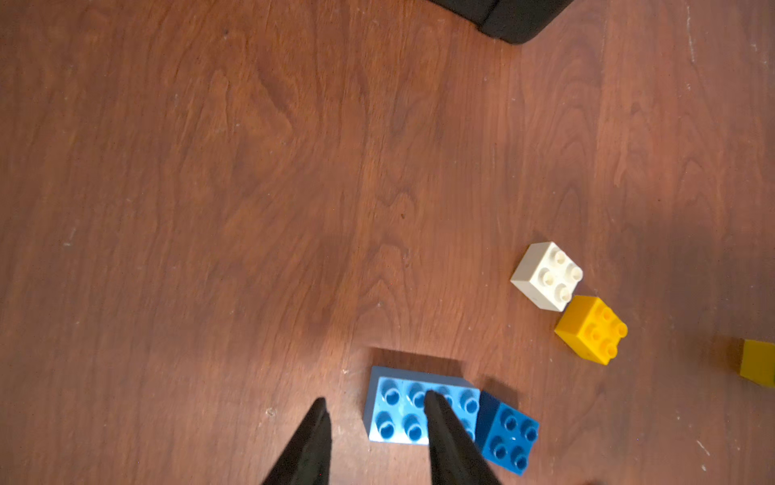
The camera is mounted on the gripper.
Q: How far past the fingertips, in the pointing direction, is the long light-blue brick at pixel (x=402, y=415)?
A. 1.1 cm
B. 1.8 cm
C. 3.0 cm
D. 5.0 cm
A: C. 3.0 cm
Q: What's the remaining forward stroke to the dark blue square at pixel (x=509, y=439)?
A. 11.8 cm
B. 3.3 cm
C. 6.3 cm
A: B. 3.3 cm
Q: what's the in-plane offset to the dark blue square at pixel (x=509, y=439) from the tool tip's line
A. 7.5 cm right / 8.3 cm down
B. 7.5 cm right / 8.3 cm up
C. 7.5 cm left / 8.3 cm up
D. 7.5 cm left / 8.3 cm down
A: A. 7.5 cm right / 8.3 cm down
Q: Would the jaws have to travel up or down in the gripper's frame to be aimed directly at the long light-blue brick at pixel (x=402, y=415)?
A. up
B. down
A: B. down
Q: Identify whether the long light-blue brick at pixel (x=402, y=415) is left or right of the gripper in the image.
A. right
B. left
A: A. right
